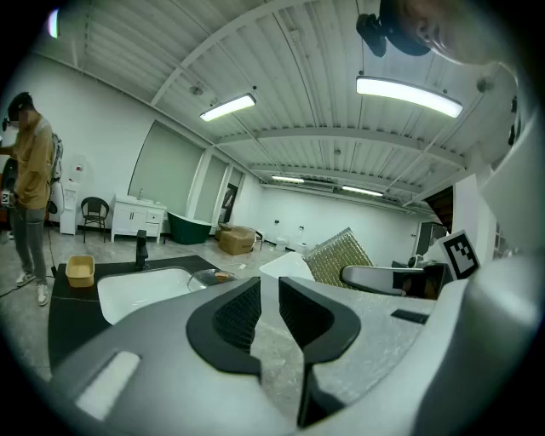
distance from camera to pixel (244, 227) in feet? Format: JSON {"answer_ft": 12.8}
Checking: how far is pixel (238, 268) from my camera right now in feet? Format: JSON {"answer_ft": 8.1}
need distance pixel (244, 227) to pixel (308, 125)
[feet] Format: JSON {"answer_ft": 10.3}
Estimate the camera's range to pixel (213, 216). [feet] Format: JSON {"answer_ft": 13.7}
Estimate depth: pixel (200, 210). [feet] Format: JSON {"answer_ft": 12.2}
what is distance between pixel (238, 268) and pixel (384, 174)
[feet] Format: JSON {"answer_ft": 14.1}
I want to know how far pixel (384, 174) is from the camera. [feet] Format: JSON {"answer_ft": 8.8}
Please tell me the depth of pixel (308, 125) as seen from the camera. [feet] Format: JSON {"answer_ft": 6.9}
